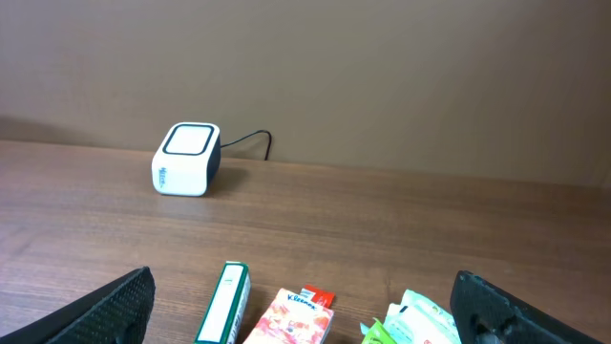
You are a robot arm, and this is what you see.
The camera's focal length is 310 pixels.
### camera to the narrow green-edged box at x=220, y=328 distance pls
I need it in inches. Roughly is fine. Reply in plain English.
Roughly 10 in.

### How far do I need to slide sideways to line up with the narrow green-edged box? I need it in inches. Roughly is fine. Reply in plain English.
Probably 3 in left.

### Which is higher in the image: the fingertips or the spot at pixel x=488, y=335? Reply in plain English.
The fingertips are higher in the image.

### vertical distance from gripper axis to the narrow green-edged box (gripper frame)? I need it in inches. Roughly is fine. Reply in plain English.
6 in down relative to the gripper axis.

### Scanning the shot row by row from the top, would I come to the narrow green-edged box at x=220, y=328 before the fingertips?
No.

